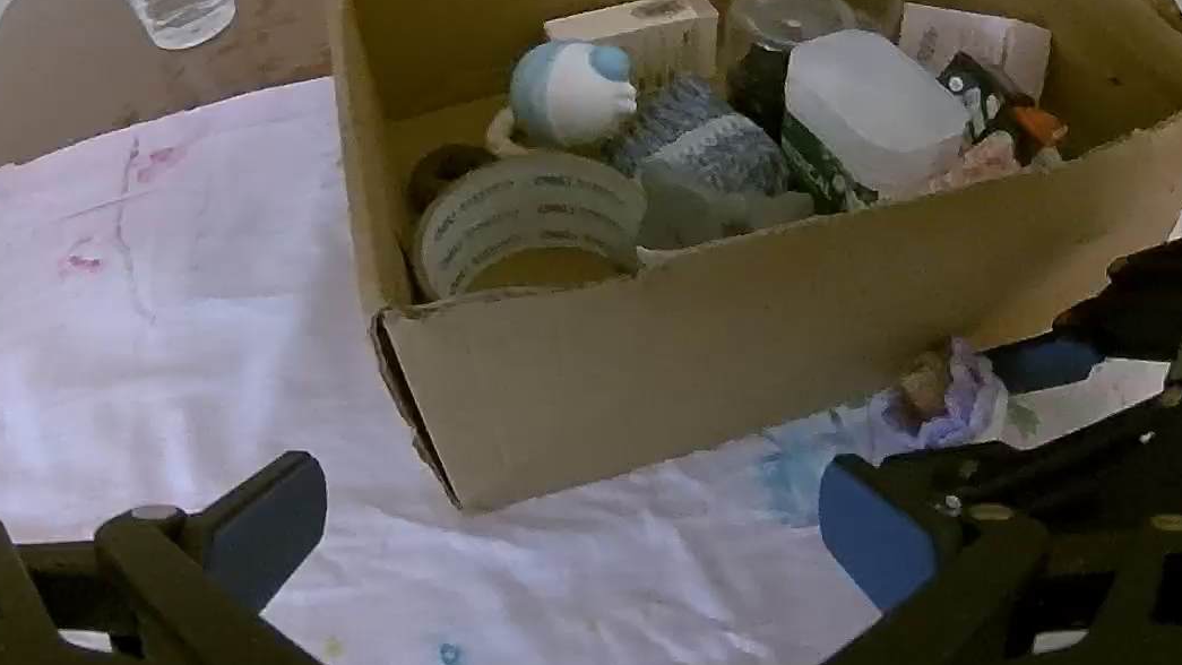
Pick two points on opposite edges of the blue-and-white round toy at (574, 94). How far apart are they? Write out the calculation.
True size ~ 5.0 cm
Edge pixels: (510, 94), (636, 94)
Size in pixels = 636 - 510 = 126 px
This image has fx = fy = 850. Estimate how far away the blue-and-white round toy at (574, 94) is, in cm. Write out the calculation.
Distance = focal length * true size / size in pixels = 850 * 5.0 / 126 = 33.7 cm
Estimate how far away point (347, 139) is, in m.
0.23
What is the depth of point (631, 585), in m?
0.25
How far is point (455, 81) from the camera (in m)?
0.39
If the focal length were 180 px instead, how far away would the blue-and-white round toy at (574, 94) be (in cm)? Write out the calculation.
Distance = focal length * true size / size in pixels = 180 * 5.0 / 126 = 7.1 cm
